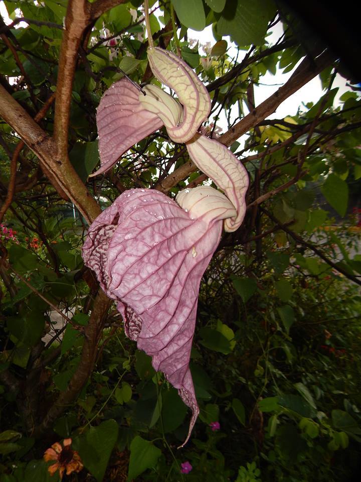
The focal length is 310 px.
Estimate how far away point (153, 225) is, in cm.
18.0
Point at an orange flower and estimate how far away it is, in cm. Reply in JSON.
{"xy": [63, 458], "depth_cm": 45.3}
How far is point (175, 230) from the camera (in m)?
0.185
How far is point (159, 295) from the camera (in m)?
0.174
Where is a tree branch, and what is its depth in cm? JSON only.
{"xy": [258, 112], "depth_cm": 28.8}
